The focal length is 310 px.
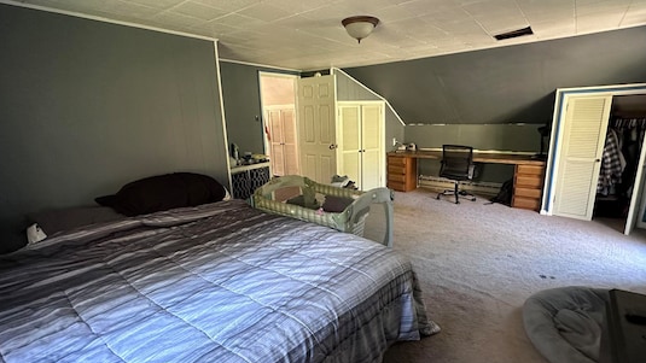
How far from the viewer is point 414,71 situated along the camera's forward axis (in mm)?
4704

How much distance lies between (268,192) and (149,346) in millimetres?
1856

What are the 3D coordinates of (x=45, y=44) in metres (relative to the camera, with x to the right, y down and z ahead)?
(-2.05, -1.02, 2.41)

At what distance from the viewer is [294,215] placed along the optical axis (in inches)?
98.0

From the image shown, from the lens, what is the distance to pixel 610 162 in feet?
12.1

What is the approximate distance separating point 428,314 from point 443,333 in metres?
0.22

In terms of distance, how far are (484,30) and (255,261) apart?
10.1 ft

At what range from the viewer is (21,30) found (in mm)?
2315

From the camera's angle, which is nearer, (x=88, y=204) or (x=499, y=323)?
(x=499, y=323)

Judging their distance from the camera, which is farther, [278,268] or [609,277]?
[609,277]

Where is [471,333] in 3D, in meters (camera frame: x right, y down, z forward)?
(0.99, 1.01, 1.96)

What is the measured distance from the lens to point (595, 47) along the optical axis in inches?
129

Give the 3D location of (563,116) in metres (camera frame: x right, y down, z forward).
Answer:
(3.06, -0.83, 3.76)

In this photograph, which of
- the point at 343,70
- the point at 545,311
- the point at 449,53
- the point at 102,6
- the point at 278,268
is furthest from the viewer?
the point at 343,70

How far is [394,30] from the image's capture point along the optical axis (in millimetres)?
3028

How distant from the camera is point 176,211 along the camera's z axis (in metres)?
2.51

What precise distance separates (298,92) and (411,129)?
7.84ft

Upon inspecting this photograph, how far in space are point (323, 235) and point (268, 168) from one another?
2502 millimetres

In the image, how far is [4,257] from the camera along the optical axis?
1885 millimetres

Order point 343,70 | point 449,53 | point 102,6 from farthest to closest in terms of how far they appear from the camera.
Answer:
point 343,70
point 449,53
point 102,6

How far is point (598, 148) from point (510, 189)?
1.34 metres

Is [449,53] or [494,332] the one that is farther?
[449,53]

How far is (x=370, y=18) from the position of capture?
2582mm
